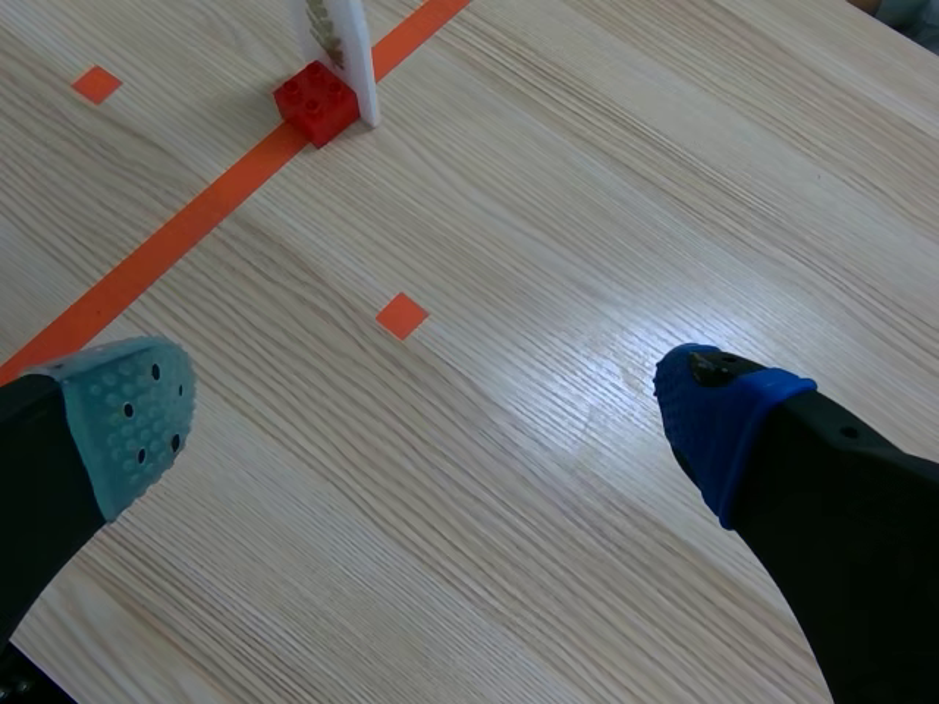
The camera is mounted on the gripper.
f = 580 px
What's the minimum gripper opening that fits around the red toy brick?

roughly 3.7 centimeters

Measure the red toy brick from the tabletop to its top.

roughly 1.8 centimeters

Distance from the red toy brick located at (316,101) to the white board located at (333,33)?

roughly 3.9 centimeters

